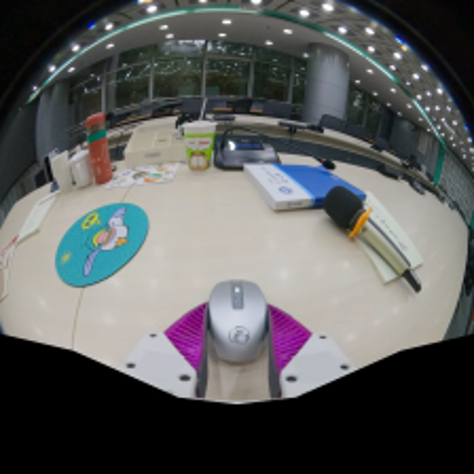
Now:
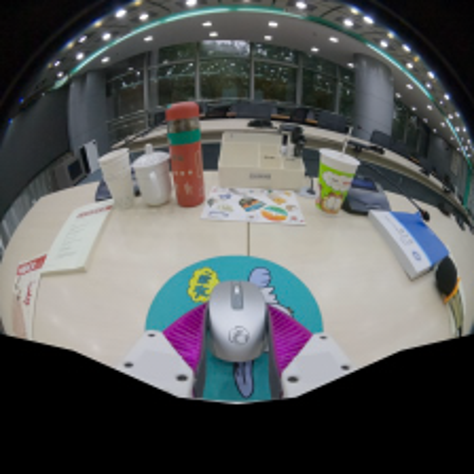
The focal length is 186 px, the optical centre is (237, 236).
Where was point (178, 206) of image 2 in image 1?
[96, 185]
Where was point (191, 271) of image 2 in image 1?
[86, 216]
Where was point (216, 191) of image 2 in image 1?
[122, 171]
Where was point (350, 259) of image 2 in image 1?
[197, 197]
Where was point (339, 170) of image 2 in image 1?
[193, 133]
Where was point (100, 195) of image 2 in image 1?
[53, 188]
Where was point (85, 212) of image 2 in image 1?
[43, 201]
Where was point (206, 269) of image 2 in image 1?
[94, 213]
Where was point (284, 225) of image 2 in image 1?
[155, 183]
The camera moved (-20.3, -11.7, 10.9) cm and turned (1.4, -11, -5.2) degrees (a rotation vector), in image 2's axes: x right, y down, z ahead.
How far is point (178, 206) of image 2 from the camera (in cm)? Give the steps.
In image 1: (96, 185)
Lens distortion: too large to triangulate
Depth by eye ≈ 40.4 cm
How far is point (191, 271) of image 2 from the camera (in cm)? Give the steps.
In image 1: (86, 216)
Lens distortion: too large to triangulate
Depth by eye ≈ 26.2 cm
